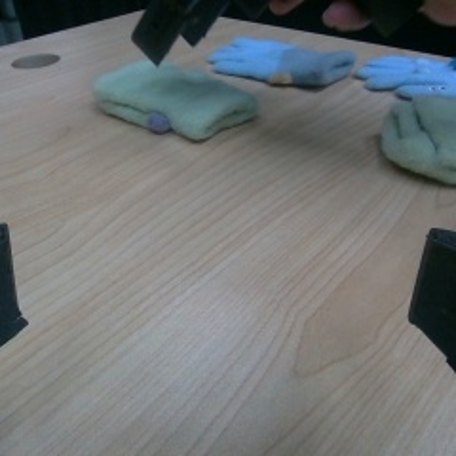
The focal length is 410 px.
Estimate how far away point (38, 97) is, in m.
0.346
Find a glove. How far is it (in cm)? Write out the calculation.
Position in the image: (280, 63)
Edges: (212, 53), (347, 73)
Size in pixels = √((347 - 212)² + (73 - 53)²) = 136 px
True size ≈ 12.6 cm
Distance from the camera = focal length · true size / size in pixels = 410 · 12.6 / 136 = 38.0 cm
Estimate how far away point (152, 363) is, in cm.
14.5
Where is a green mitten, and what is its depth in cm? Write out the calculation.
Position in the image: (164, 97)
Edges: (96, 83), (252, 118)
Size in pixels = √((252 - 96)² + (118 - 83)²) = 160 px
True size ≈ 11.5 cm
Distance from the camera = focal length · true size / size in pixels = 410 · 11.5 / 160 = 29.5 cm
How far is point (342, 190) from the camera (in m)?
0.221
